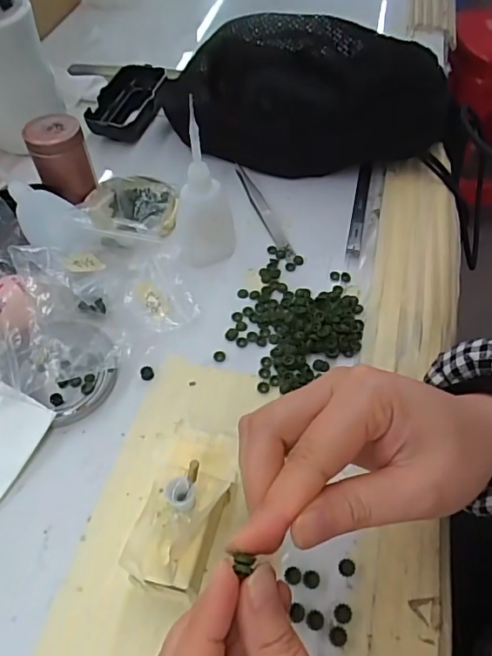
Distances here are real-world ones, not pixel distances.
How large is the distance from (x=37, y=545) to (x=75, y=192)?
0.949ft

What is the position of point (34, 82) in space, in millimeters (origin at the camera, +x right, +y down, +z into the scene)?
(-187, -217, 465)

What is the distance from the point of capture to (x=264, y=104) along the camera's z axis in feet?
1.409

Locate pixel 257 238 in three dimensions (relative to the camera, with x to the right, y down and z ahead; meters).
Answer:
(0.010, -0.074, 0.426)

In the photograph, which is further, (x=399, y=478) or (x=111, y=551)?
(x=111, y=551)

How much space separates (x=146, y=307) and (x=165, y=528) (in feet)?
0.573

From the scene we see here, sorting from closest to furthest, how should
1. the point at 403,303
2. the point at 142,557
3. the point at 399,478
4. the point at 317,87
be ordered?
the point at 399,478 → the point at 142,557 → the point at 403,303 → the point at 317,87

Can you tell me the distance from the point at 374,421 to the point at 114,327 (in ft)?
0.735

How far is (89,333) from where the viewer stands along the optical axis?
361 millimetres

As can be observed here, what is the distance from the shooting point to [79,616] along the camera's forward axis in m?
0.262

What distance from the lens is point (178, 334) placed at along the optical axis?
1.188 ft

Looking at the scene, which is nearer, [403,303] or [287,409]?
[287,409]

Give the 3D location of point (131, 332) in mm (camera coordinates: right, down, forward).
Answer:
(-80, 3, 364)

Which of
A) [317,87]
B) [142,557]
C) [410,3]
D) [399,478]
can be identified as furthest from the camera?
[410,3]

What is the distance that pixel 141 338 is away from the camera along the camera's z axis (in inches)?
14.12

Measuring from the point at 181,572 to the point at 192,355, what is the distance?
147 millimetres

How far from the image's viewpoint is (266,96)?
0.425 meters

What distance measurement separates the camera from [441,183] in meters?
0.452

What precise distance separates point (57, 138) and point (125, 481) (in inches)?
10.67

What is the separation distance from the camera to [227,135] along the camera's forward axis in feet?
1.513

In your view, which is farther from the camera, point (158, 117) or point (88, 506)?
point (158, 117)

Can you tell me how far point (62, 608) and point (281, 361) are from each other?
7.41 inches

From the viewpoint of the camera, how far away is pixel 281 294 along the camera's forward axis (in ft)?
1.263
